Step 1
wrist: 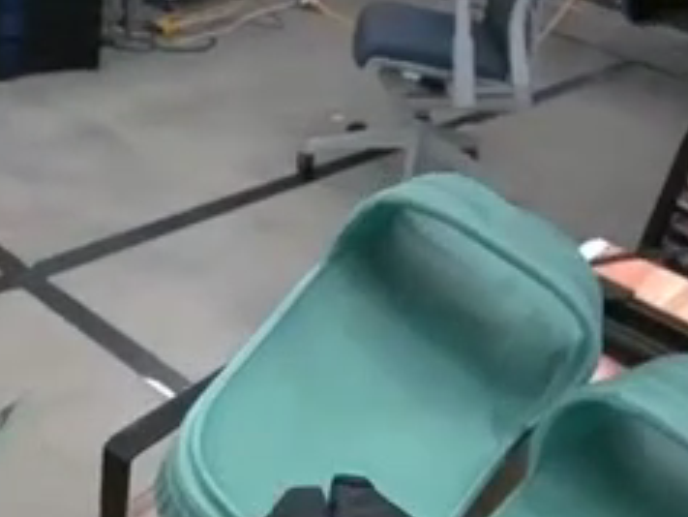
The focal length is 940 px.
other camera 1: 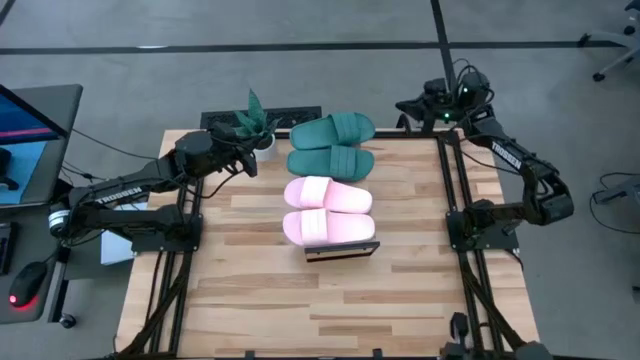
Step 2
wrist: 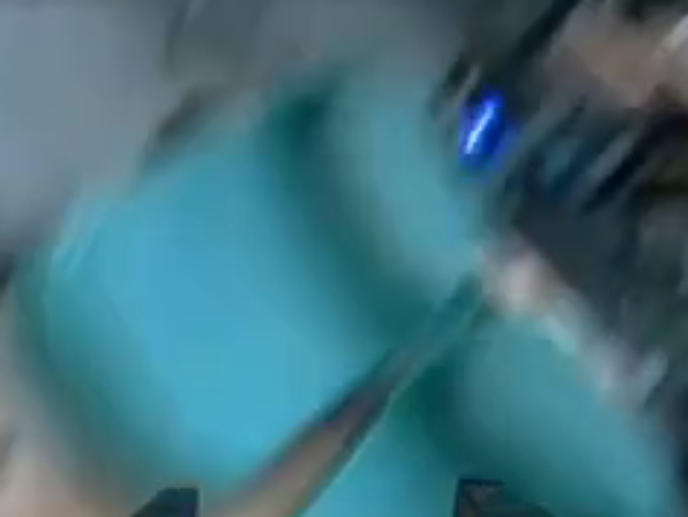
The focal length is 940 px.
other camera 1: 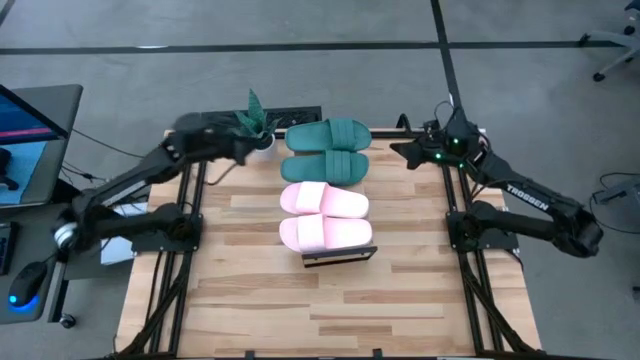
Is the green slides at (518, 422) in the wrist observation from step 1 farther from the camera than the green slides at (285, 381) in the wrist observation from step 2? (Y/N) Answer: Y
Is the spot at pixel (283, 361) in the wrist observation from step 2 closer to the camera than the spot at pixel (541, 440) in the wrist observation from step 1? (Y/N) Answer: Y
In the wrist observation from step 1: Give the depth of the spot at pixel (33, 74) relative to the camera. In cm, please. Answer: roughly 342.3 centimetres
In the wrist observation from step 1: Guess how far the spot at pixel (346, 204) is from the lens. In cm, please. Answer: roughly 296.7 centimetres
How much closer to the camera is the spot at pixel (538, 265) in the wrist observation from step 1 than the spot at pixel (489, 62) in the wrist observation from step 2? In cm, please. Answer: 243.4 centimetres
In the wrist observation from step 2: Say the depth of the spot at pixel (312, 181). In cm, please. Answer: roughly 32.2 centimetres
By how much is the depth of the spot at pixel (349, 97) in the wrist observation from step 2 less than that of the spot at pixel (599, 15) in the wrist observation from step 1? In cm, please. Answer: 463.6 centimetres
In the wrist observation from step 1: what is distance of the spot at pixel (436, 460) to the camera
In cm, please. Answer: roughly 29.5 centimetres
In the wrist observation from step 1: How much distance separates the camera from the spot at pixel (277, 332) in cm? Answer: roughly 31.6 centimetres
